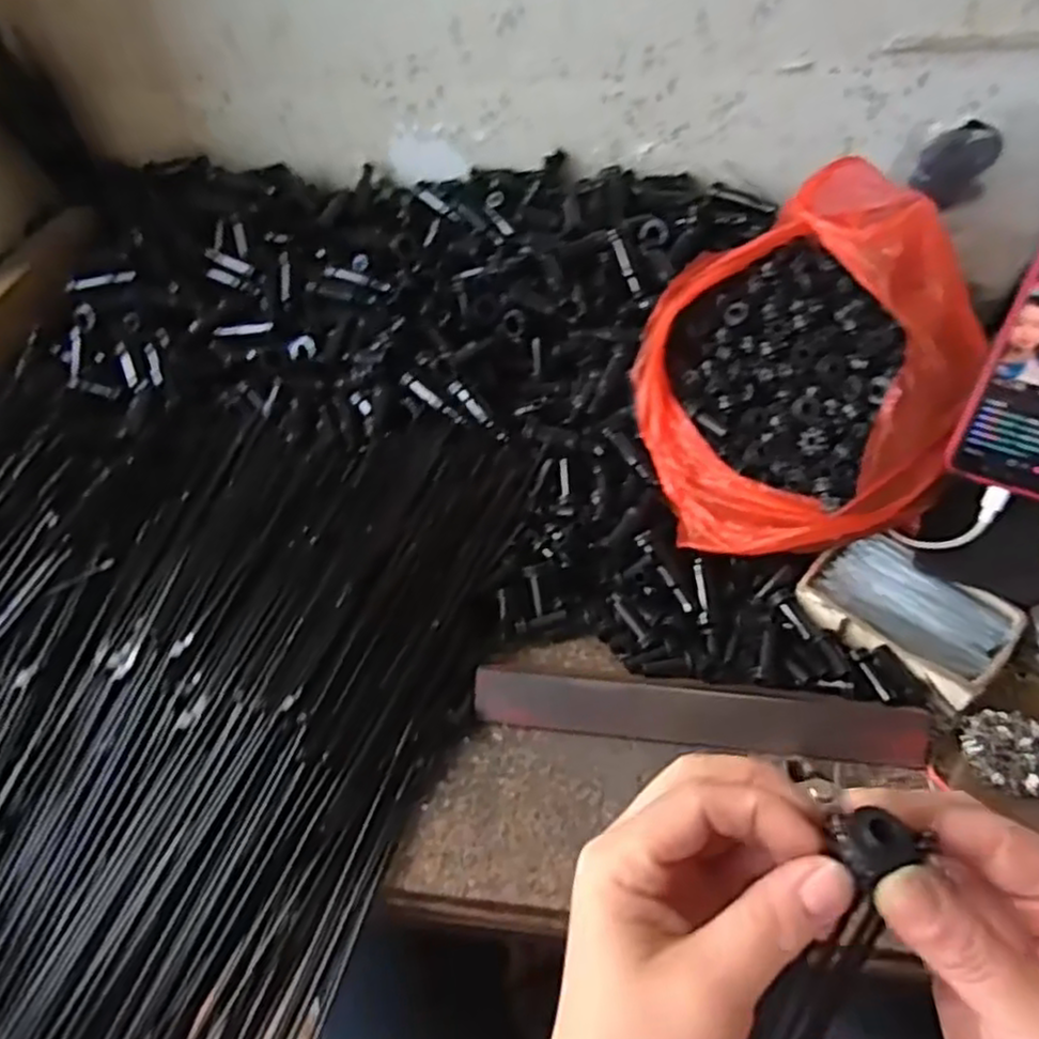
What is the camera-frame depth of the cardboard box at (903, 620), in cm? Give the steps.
Opposite edges: (819, 556), (1001, 670)
Real size across the view ≈ 14.6 cm
Size in pixels = √((1001 − 819)² + (670 − 556)²) = 215 px
Focal length ≈ 760 px
Distance = focal length × real size / size in pixels = 760 × 14.6 / 215 = 51.6 cm
